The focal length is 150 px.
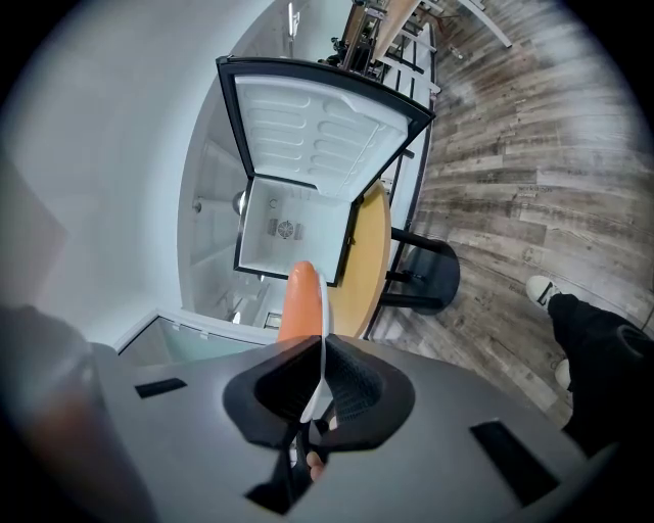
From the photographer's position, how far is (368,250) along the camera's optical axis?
505 mm

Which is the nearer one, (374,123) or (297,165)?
(374,123)

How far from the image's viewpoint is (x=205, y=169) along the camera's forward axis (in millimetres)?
2445

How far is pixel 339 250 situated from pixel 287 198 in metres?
0.399

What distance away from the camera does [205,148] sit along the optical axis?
7.447ft

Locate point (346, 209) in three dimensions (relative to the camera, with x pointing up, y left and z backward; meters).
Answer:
(0.212, -0.092, -0.640)

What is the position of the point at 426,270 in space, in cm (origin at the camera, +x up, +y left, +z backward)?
(-8.4, -76.1, -103.6)

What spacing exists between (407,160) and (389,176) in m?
0.246

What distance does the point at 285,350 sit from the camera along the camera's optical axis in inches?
3.12

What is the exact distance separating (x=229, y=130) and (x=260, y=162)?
3.822m

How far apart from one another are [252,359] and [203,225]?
3.665m

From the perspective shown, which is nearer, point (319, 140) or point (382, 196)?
point (319, 140)

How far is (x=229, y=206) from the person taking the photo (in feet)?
10.909

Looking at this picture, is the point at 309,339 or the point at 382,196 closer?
the point at 309,339

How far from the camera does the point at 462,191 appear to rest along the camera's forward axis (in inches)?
30.71

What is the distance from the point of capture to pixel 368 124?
27.2 cm

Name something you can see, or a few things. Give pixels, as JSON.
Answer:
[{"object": "food", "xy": [297, 299]}]

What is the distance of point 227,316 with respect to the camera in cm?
348.0
